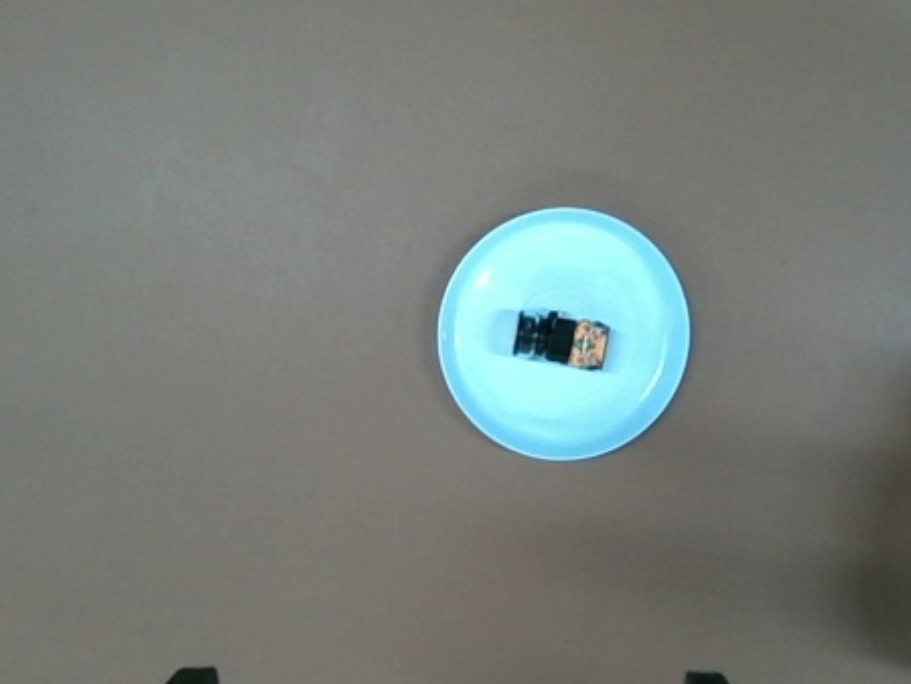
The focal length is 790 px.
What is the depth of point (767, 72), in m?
0.571
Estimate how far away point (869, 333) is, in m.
0.596
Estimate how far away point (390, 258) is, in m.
0.592
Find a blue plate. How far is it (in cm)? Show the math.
Position in the image: (579, 262)
Edges: (564, 208), (564, 459)
Apparent span = 459 − 208 = 251 px
True span ≈ 18.6 cm
Depth = focal length × true span ÷ apparent span = 790 × 18.6 ÷ 251 = 58.5 cm
